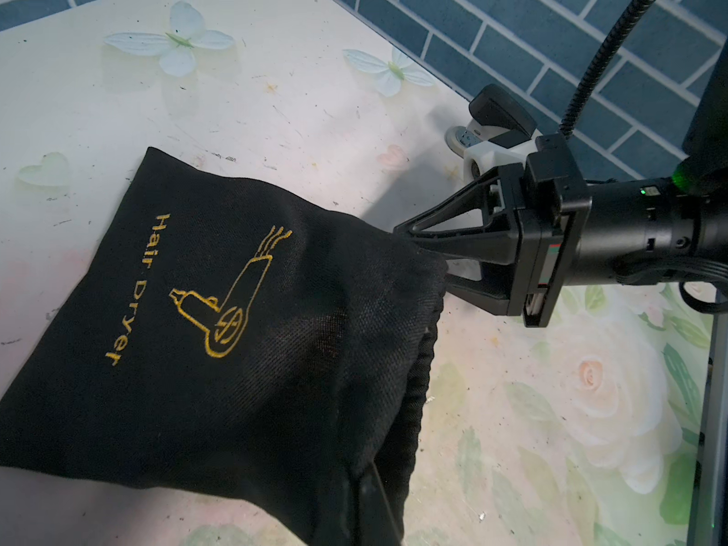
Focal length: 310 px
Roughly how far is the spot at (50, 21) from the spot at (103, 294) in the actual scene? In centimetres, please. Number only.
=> 27.9
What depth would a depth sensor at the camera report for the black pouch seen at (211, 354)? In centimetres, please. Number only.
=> 15.8
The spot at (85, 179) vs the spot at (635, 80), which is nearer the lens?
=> spot at (85, 179)
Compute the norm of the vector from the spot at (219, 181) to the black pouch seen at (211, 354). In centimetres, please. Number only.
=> 13.2
